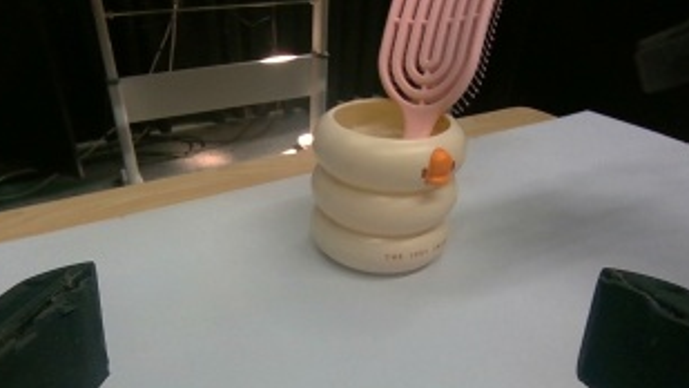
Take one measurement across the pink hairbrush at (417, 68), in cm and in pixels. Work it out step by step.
Real size: about 6.2 cm
Endpoints: (380, 68), (480, 68)
Size in the image = 480 - 380 = 100 px
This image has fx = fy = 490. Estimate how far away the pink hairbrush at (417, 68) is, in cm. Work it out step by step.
Distance = focal length * real size / size in the image = 490 * 6.2 / 100 = 30.4 cm
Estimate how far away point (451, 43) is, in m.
0.301
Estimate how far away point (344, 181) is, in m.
0.310
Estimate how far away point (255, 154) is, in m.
2.014
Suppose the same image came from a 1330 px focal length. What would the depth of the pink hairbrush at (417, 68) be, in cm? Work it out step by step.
Distance = focal length * real size / size in the image = 1330 * 6.2 / 100 = 82.5 cm
